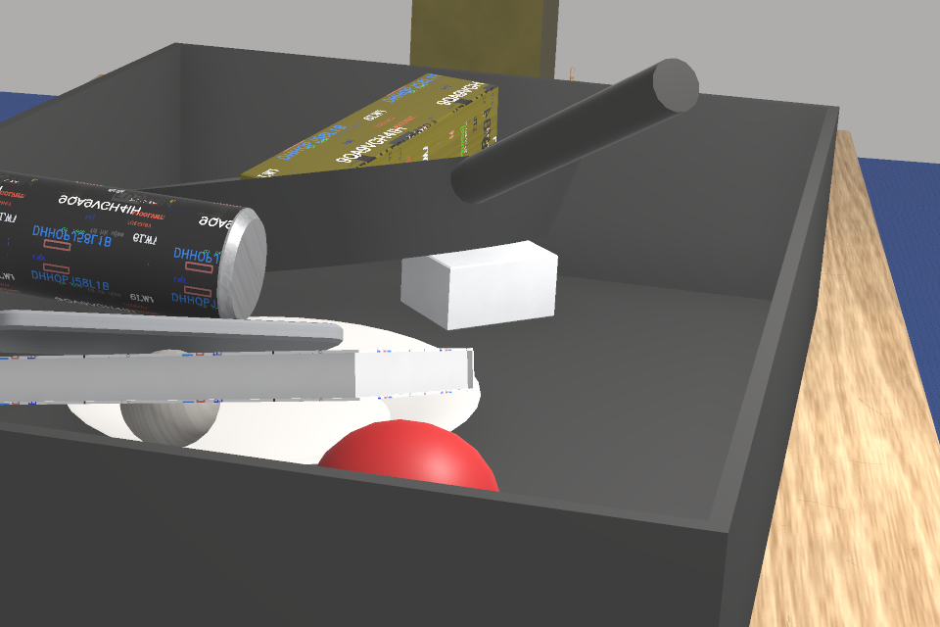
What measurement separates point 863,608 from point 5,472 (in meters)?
0.353

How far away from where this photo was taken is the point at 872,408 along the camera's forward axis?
98.5 cm

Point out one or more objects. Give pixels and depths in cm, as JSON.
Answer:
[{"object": "box", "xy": [482, 285], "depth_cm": 105.8}]

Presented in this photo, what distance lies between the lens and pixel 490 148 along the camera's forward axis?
2.868 ft

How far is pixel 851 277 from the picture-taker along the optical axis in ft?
3.934

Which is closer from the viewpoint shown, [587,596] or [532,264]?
[587,596]

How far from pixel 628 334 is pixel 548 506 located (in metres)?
0.516

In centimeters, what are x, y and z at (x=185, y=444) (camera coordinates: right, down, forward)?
(-12.2, 5.6, 83.1)

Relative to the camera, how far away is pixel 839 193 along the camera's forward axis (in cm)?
139.6

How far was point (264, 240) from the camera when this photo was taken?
855 mm

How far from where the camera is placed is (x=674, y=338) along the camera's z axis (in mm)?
1063

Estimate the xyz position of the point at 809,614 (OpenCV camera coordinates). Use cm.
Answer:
(13.3, 11.8, 76.3)

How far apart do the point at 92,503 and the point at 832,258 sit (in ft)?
2.431

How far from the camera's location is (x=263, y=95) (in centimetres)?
117.1

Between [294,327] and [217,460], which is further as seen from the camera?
[294,327]

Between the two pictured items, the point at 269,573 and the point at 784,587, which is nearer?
the point at 269,573

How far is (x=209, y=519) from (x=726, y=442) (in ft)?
1.297

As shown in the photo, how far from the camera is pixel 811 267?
95.5cm
